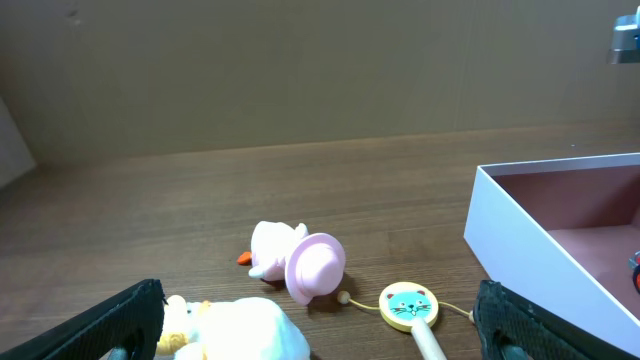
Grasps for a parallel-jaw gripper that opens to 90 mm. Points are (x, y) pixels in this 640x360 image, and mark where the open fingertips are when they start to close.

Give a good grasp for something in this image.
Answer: [[269, 285], [358, 255]]

